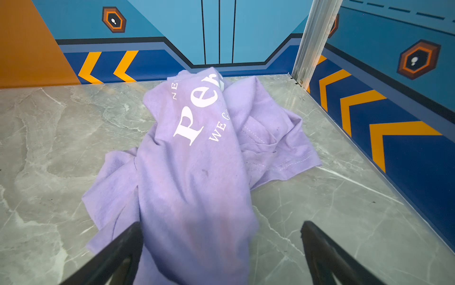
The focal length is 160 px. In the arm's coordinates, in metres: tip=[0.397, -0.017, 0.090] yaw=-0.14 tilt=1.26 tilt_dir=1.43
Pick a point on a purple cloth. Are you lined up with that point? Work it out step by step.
Purple cloth: pixel (197, 148)
Spot straight below the gripper: (220, 251)
Error right in the picture ≈ -0.022 m
Error up in the picture ≈ 0.072 m
Picture right, in the arm's axes = (cos(yaw), sin(yaw)) = (cos(-0.14), sin(-0.14)) = (0.990, -0.140)
Picture up, in the arm's axes = (-sin(yaw), cos(yaw)) = (0.140, 0.990)
Move = error right × picture right + error up × picture up = -0.022 × (0.990, -0.140) + 0.072 × (0.140, 0.990) = (-0.012, 0.074) m
New position = tip + move = (0.397, -0.017) + (-0.012, 0.074) = (0.385, 0.057) m
Distance to move = √((-0.012)² + 0.074²) = 0.075 m
Lined up (within 0.02 m)? 0.075 ≥ 0.02, so no
